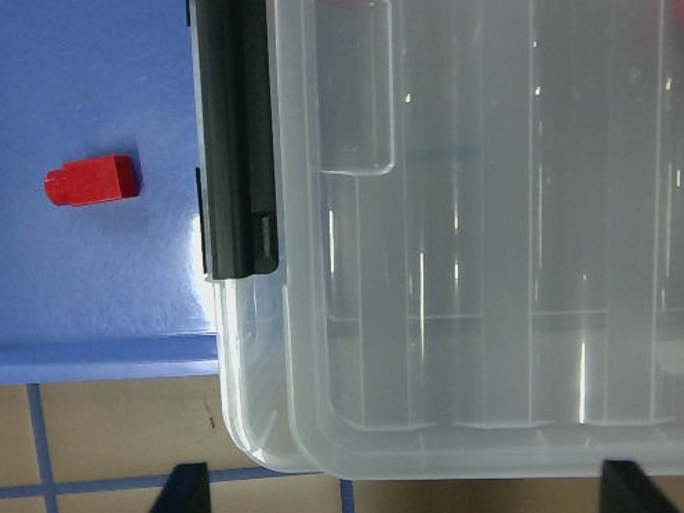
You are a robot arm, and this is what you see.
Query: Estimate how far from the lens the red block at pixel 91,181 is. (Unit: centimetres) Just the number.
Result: 45.6
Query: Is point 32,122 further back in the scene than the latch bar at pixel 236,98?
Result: yes
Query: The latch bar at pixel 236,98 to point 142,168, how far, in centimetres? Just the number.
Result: 20.1
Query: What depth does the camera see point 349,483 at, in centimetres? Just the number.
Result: 51.8
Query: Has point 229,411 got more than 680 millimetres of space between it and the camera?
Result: no
